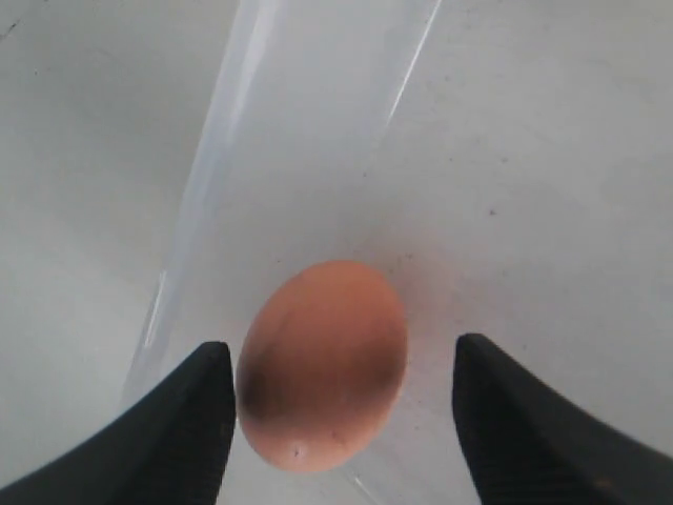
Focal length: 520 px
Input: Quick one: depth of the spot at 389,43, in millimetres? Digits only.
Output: 146
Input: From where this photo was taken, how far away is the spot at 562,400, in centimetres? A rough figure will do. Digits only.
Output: 9
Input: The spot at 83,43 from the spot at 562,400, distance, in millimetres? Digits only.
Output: 228
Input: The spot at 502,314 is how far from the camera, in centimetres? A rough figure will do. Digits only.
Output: 14
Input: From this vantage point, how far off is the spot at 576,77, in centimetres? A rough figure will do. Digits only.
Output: 12
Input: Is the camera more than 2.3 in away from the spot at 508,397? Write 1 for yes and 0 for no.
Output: 1
